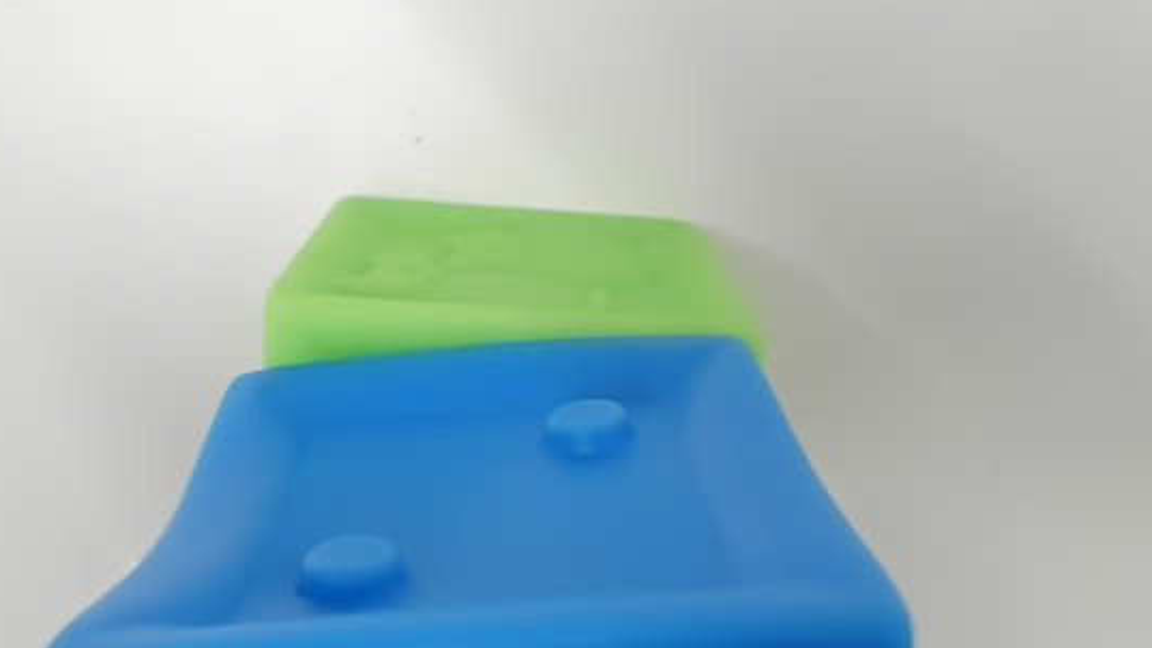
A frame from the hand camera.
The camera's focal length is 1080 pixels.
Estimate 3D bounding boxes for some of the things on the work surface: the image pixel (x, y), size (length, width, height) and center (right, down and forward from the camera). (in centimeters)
- green plastic block: [376, 275]; [5.2, 0.9, 5.1]; [-0.7, -0.8, 13.7] cm

